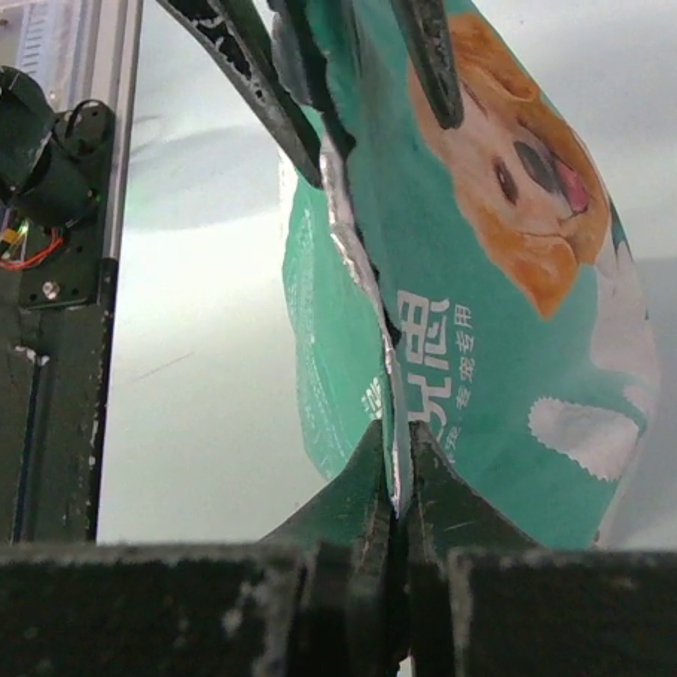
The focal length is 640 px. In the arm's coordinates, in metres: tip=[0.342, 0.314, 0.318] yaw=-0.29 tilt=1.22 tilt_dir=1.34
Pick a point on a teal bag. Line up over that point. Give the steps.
Teal bag: at (476, 201)
Going straight down, the gripper lands at: (474, 528)
Gap right in the image ≈ 0.021 m
Gap up in the image ≈ 0.068 m
Image right, in the arm's axes = (cos(yaw), sin(yaw)) = (cos(-0.29), sin(-0.29)) = (0.958, -0.286)
Image up, in the arm's axes = (-sin(yaw), cos(yaw)) = (0.286, 0.958)
Move = gap right × image right + gap up × image up = 0.021 × (0.958, -0.286) + 0.068 × (0.286, 0.958) = (0.040, 0.059) m
Goal = tip + move = (0.342, 0.314) + (0.040, 0.059) = (0.382, 0.373) m
Length of the move = √(0.040² + 0.059²) = 0.071 m
Lined up before the move (within 0.02 m)? 0.071 ≥ 0.02, so no
